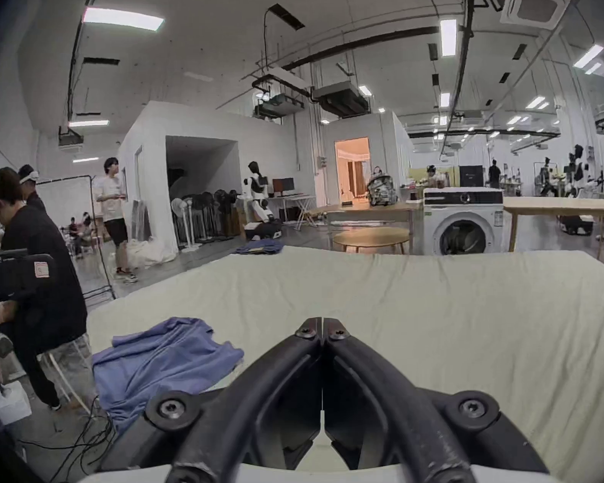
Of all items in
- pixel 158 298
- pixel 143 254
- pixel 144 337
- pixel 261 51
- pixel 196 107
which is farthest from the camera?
pixel 261 51

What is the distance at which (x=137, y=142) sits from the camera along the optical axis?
132.92 inches

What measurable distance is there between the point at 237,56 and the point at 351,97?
3.758 metres

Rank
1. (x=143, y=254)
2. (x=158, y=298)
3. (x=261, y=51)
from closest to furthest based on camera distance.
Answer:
(x=158, y=298), (x=143, y=254), (x=261, y=51)

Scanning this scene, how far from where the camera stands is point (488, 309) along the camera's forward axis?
1.414ft

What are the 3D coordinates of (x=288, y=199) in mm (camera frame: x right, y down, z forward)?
(-366, -1142, 5909)

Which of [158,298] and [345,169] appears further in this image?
[345,169]

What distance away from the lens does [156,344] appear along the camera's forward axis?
0.467m

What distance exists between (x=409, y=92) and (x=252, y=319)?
989.9cm

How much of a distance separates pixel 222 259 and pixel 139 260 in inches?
115.01

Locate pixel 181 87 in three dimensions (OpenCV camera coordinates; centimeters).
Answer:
(-396.0, -474.6, 506.6)

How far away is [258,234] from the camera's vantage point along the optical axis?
13.331 ft

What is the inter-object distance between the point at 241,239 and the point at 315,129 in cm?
412.1

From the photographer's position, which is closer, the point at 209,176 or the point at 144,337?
the point at 144,337

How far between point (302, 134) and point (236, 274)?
6.301 metres

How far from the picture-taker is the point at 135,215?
354.6cm

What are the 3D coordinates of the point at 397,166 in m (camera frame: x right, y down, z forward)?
(2.775, -2.160, 5.672)

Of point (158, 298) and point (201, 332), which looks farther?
point (158, 298)

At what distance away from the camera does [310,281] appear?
835mm

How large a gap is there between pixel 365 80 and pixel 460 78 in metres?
4.056

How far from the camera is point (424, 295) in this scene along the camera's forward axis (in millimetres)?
597

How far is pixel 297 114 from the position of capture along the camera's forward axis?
611.8 cm

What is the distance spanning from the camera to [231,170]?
5.328 m
